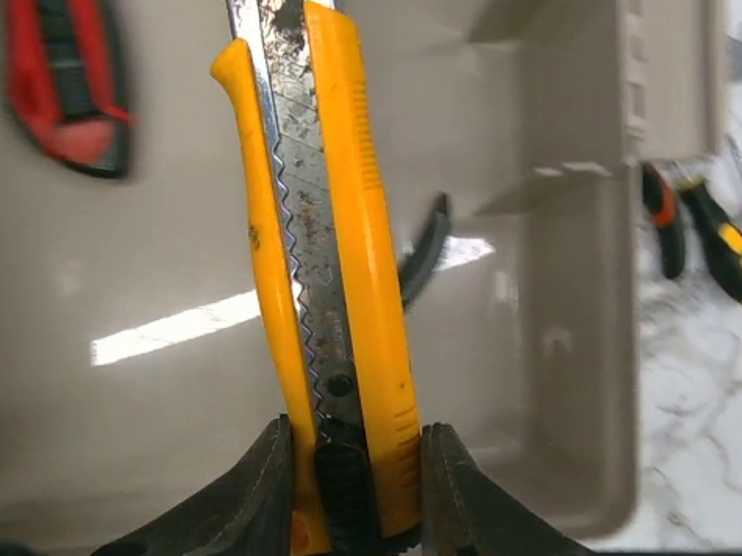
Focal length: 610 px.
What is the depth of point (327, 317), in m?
0.129
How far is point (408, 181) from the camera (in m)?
0.354
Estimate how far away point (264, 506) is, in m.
0.092
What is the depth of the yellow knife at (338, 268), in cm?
12.5
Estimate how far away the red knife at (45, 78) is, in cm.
19.6
